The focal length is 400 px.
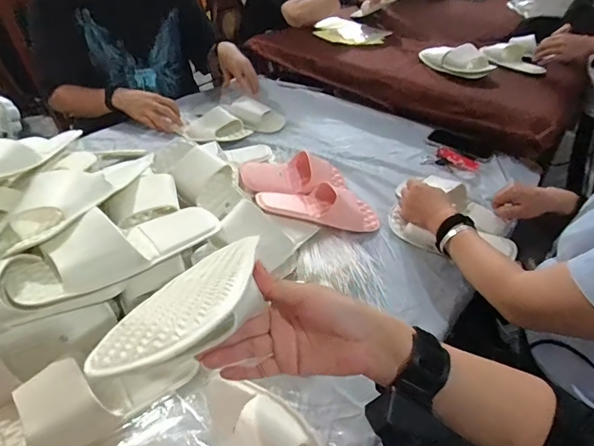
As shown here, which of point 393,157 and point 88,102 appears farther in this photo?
point 88,102

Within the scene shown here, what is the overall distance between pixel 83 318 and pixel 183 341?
38.8 centimetres

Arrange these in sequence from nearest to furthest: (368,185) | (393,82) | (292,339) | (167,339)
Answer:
1. (167,339)
2. (292,339)
3. (368,185)
4. (393,82)

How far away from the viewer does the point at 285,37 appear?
4.520ft

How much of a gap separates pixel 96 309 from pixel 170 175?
0.239 meters

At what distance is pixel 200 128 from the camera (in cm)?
98.9

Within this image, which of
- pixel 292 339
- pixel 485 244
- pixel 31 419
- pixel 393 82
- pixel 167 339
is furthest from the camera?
pixel 393 82

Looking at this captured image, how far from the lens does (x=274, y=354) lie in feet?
1.153

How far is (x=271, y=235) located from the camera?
2.134 ft

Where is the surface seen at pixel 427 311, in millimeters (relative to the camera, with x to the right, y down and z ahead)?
(209, 141, 634)

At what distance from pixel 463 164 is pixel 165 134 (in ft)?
2.368

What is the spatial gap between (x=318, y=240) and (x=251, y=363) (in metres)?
0.385

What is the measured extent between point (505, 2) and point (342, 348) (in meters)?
1.717

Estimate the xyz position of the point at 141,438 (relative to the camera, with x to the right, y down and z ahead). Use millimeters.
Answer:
(-173, 242, 464)

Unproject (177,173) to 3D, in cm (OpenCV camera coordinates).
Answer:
(-20.1, -8.3, 69.7)

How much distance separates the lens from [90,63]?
42.34 inches

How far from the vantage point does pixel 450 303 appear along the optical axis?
25.44 inches

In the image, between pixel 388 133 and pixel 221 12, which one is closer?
pixel 388 133

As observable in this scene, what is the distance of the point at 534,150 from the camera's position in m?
0.816

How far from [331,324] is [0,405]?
0.409m

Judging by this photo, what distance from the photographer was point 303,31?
1.353 m

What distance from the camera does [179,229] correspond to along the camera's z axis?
61.0 cm

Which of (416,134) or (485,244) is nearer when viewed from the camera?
(485,244)
